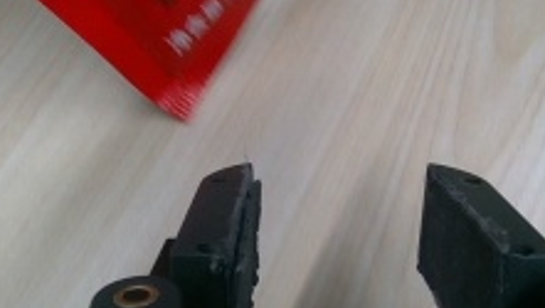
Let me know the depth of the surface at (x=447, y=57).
160 mm
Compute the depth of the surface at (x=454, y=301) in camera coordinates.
86 mm
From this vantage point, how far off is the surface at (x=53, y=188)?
151 mm
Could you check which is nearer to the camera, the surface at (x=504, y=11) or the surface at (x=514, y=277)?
The surface at (x=514, y=277)
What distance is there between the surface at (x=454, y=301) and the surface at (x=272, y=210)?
66 mm
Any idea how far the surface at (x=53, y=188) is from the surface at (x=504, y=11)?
145 mm
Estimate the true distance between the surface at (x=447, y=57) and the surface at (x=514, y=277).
103 mm
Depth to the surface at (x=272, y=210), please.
144 mm
